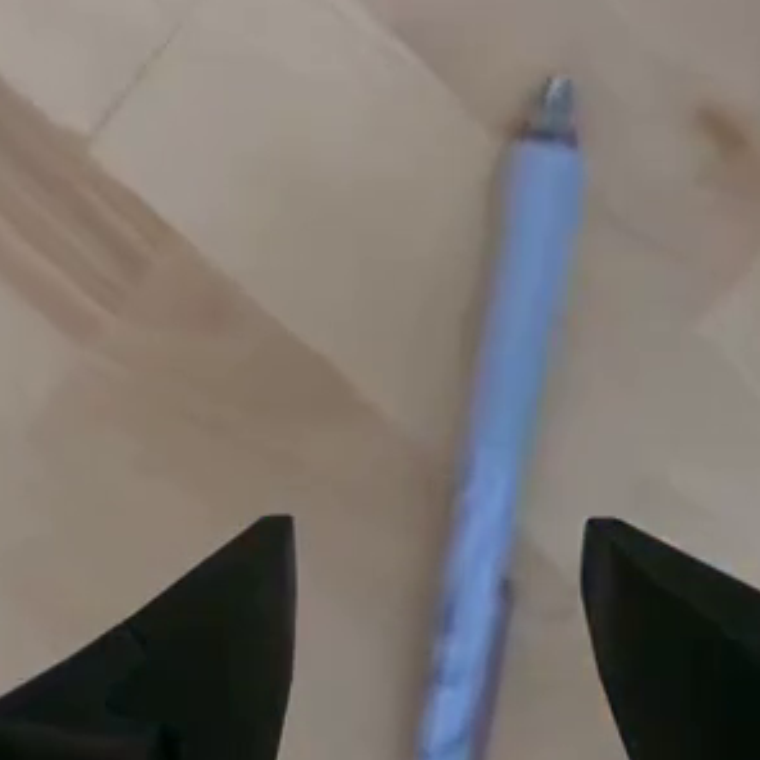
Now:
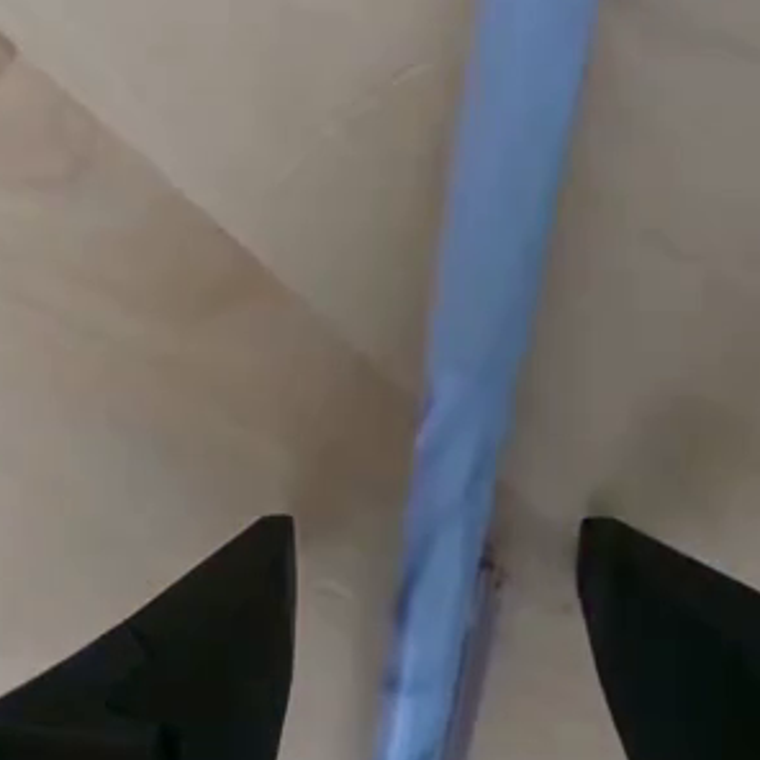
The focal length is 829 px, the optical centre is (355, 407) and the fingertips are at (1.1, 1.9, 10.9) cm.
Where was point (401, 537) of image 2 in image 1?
[447, 567]
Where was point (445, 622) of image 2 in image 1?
[478, 629]
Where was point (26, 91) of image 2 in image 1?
[183, 263]
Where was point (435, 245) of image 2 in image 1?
[473, 375]
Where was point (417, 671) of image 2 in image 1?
[457, 667]
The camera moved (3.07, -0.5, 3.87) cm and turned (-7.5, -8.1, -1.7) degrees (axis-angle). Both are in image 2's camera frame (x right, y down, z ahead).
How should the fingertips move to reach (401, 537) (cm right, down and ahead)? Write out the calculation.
Match in image 1: (447, 567)
Lens distortion: small
With the camera's turn undone = (447, 567) rotated by (7.5, 8.1, 1.7) degrees = (563, 464)
Shift in x = 563 - 401 = 162 px
Pixels from centre = 563 - 355 = 208 px
Depth = (focal length * move right - pixels from centre * move ahead) / shift = (829 * 3.07 - 208 * 3.87) / 162 = (2545.03 - 804.96) / 162 = 1740.07 / 162 = 10.7 cm
Right of the camera = (x - centre x) * depth / focal length = (401 - 355) * 10.7 / 829 = 0.6 cm
Down from the camera = (y - centre y) * depth / focal length = (537 - 407) * 10.7 / 829 = 1.7 cm
From the fingertips = (right, down, depth) - fingertips = (0.6, 1.7, 10.7) - (1.1, 1.9, 10.9) = (-0.5, -0.2, -0.2) cm
Between the fingers? yes
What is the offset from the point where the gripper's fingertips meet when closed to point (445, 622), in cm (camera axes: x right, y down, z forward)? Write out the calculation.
Match in image 1: (478, 629)
Lens distortion: small
With the camera's turn undone = (478, 629) rotated by (7.5, 8.1, 1.7) degrees = (591, 526)
Shift in x = 591 - 445 = 146 px
Pixels from centre = 591 - 355 = 236 px
Depth = (focal length * move right - pixels from centre * move ahead) / shift = (829 * 3.07 - 236 * 3.87) / 146 = (2545.03 - 913.32) / 146 = 1631.71 / 146 = 11.2 cm
Right of the camera = (x - centre x) * depth / focal length = (445 - 355) * 11.2 / 829 = 1.2 cm
Down from the camera = (y - centre y) * depth / focal length = (622 - 407) * 11.2 / 829 = 2.9 cm
From the fingertips = (right, down, depth) - fingertips = (1.2, 2.9, 11.2) - (1.1, 1.9, 10.9) = (0.1, 1.0, 0.3) cm
Between the fingers? maybe
